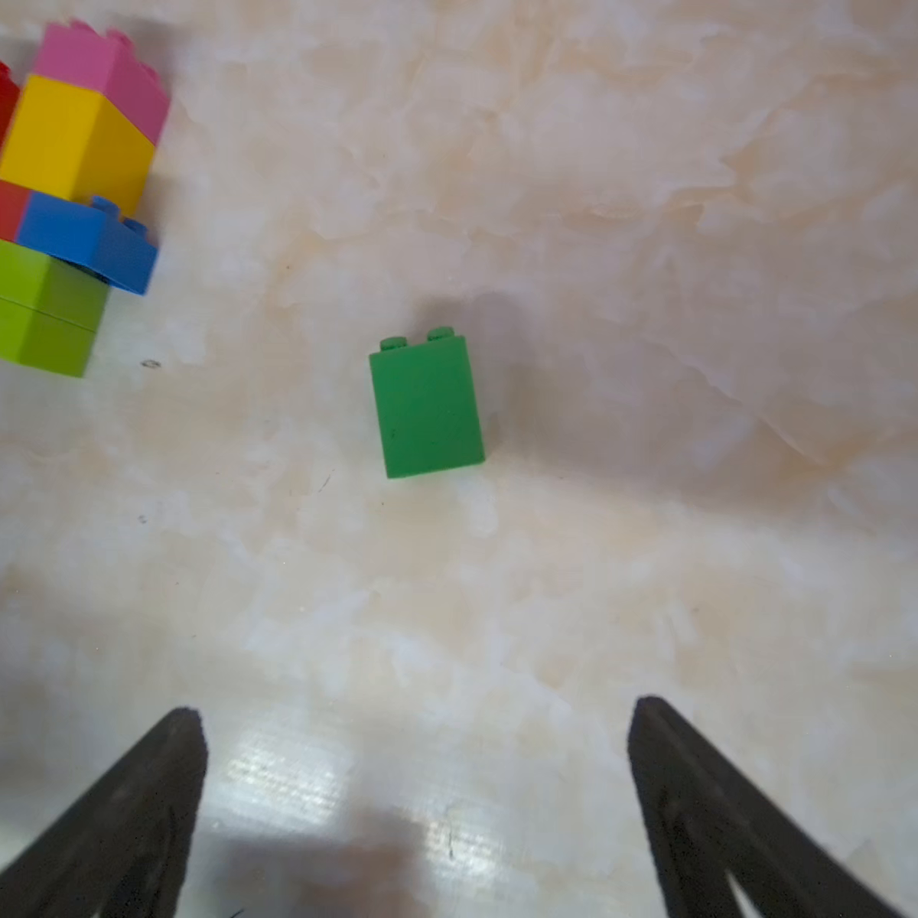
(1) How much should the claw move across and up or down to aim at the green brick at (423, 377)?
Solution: It needs 0 millimetres right and 31 millimetres up.
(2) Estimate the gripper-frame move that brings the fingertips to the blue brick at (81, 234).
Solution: To get to the blue brick at (81, 234): 121 millimetres left, 67 millimetres up and 131 millimetres forward.
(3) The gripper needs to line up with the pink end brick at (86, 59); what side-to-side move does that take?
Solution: Close to 122 millimetres left.
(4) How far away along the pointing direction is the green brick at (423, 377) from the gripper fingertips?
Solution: The green brick at (423, 377): 94 millimetres.
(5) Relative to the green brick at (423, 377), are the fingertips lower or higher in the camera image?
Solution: The fingertips are lower in the camera image.
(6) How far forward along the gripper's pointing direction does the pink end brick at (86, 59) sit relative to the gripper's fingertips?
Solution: 162 millimetres in the pointing direction.
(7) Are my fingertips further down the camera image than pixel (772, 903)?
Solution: No.
